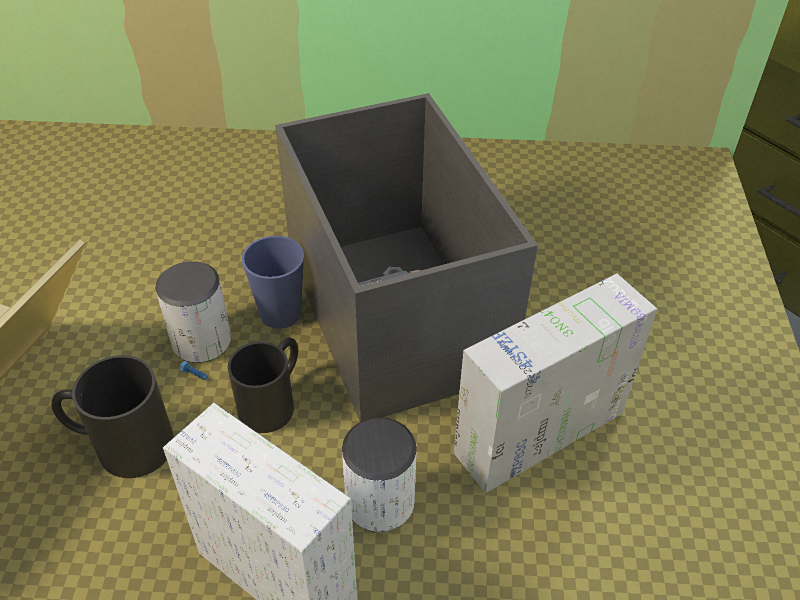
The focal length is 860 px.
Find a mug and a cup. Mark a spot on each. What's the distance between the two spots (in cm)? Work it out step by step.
Mug: pixel (261, 369), depth ≈ 100.5 cm
Cup: pixel (277, 290), depth ≈ 103.8 cm
Offset across the image ≈ 9.4 cm
Depth offset = 103.8 − 100.5 = 3.3 cm
Straight-line distance = √(offset across the image² + depth offset²) = √(9.4² + 3.3²) = 10.0 cm
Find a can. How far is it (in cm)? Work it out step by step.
Location: (194, 311)
Edge pixels: (182, 262), (206, 361)
Span in pixels = √((206 − 182)² + (361 − 262)²) = 102 px
Real span ≈ 12.6 cm
Depth = focal length × real span / span in pixels = 860 × 12.6 / 102 = 106.2 cm
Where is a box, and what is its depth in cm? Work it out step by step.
Location: (549, 380)
Edge pixels: (456, 432), (654, 316)
Span in pixels = √((654 − 456)² + (432 − 316)²) = 229 px
Real span ≈ 24.3 cm
Depth = focal length × real span / span in pixels = 860 × 24.3 / 229 = 91.3 cm
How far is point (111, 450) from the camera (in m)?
0.909
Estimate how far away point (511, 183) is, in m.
1.307
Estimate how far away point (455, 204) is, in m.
1.073
